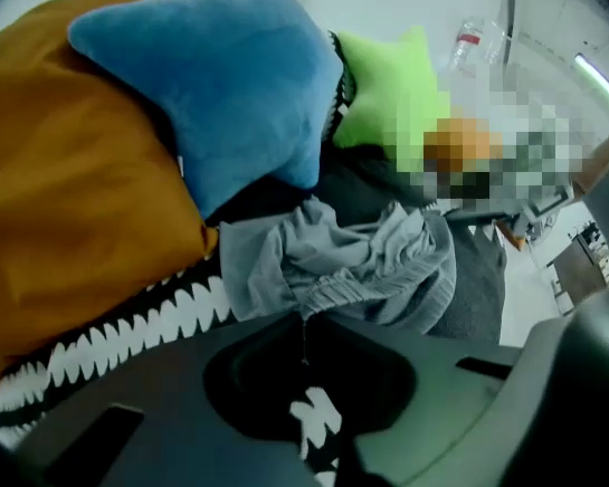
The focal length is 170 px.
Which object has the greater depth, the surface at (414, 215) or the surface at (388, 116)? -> surface at (388, 116)
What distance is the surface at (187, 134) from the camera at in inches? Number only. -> 4.5
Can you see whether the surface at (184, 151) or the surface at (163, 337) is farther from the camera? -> surface at (184, 151)
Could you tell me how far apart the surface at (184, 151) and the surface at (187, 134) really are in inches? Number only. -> 0.8
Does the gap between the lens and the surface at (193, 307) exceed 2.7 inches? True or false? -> True
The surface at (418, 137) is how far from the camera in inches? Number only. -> 12.1
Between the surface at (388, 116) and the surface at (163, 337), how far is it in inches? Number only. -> 19.0
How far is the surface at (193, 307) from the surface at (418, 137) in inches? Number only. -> 19.7
